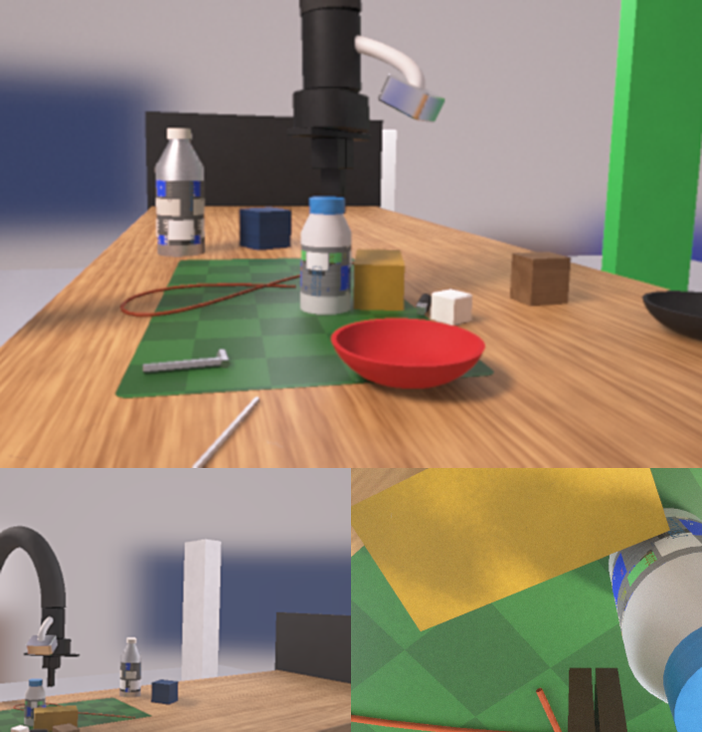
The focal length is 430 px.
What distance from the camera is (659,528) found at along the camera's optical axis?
128mm

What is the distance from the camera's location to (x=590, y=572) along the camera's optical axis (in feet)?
0.584

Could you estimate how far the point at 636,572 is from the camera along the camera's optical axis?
0.126 m

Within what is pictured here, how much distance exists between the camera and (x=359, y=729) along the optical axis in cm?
22.4

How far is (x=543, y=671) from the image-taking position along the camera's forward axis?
7.85 inches

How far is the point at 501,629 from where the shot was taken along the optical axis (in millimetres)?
193

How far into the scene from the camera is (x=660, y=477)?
0.160 m

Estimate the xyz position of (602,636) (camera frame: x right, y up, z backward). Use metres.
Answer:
(0.034, -0.016, -0.189)

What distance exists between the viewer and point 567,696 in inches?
8.02

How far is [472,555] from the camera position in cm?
13.8
